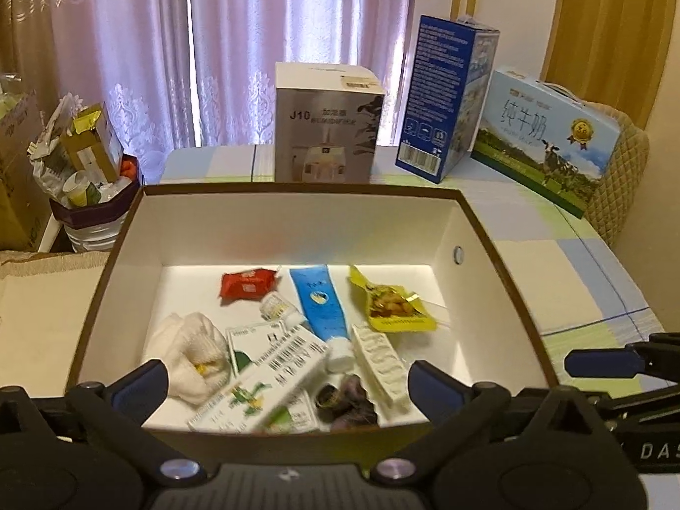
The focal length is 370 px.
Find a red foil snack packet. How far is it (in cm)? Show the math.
Location: (247, 284)
Endpoints: (220, 284), (273, 283)
Size in pixels = √((273 - 220)² + (284 - 283)²) = 53 px
True size ≈ 5.7 cm
Depth = focal length · true size / size in pixels = 370 · 5.7 / 53 = 39.8 cm
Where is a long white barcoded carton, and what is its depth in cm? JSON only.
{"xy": [267, 385], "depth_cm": 27.0}
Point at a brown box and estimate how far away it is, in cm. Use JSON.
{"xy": [96, 146], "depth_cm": 84.9}
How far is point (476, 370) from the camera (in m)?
0.324
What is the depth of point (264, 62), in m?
1.269
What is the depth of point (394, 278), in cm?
43.0
